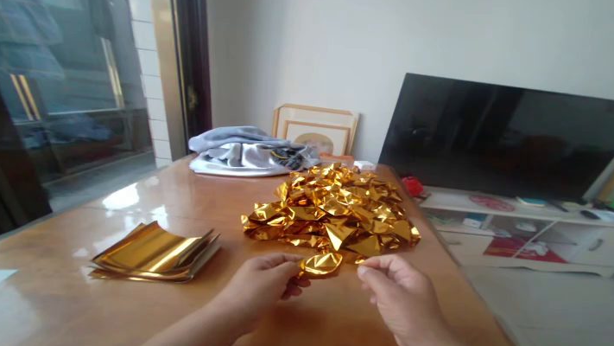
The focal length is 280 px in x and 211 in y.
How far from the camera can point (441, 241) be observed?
0.61 metres

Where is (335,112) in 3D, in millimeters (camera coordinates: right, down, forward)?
(172, -465, 1665)

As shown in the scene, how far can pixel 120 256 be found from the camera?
0.42 metres

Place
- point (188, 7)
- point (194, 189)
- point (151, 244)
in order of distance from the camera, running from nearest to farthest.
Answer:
point (151, 244) < point (188, 7) < point (194, 189)

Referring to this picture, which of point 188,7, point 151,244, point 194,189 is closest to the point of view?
point 151,244

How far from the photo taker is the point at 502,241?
1737 mm

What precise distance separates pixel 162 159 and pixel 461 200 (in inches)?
69.11

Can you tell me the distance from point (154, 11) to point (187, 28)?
134mm

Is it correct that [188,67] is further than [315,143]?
No

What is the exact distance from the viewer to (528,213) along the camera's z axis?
4.685ft

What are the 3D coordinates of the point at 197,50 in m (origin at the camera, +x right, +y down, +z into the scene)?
(-0.478, -0.708, 1.334)

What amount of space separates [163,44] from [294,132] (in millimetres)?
769

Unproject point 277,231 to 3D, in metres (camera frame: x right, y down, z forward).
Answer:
(-0.058, 0.155, 0.541)

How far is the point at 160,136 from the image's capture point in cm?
157.1

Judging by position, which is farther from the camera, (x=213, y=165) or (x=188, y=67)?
(x=188, y=67)

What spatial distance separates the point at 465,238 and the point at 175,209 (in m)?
1.73

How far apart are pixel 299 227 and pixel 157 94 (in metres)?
1.34

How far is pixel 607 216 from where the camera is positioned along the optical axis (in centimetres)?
148.7

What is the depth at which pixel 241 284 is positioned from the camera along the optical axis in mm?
286

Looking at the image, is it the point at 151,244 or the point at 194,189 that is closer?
the point at 151,244

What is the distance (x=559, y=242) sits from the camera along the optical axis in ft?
5.25

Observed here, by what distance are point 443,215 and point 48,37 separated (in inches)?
100.74

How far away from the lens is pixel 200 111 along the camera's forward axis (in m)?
1.46
